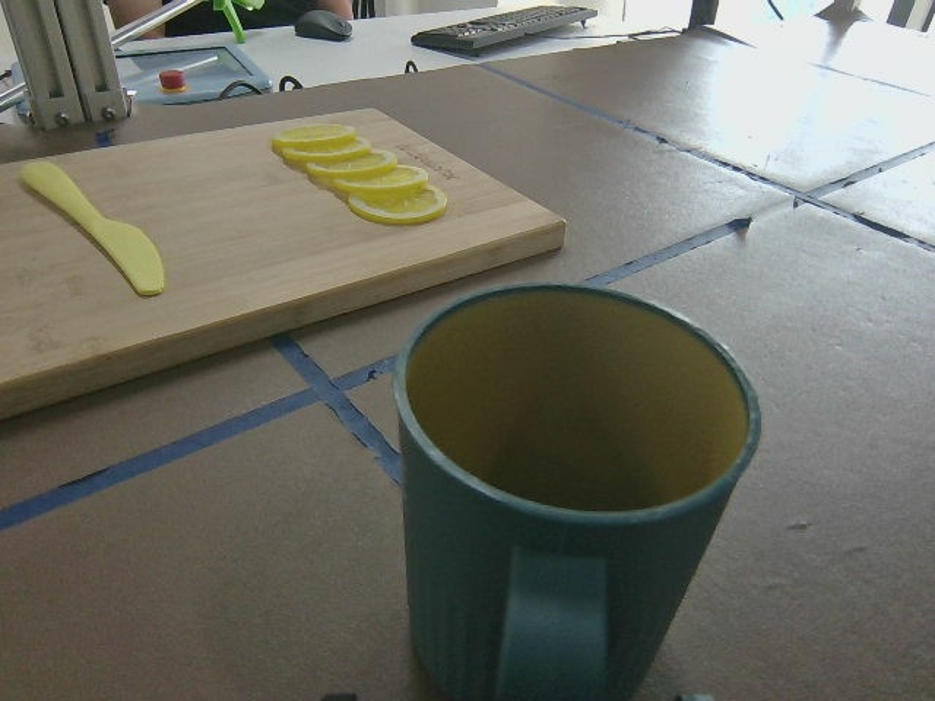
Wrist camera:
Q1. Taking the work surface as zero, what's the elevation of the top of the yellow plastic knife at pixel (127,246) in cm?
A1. 2.1 cm

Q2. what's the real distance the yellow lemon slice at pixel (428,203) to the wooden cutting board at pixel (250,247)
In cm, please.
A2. 10.8 cm

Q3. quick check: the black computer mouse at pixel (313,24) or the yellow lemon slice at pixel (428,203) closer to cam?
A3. the yellow lemon slice

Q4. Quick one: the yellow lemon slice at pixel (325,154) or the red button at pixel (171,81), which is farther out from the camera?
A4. the red button

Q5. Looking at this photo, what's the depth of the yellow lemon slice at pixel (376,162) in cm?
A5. 43.9 cm

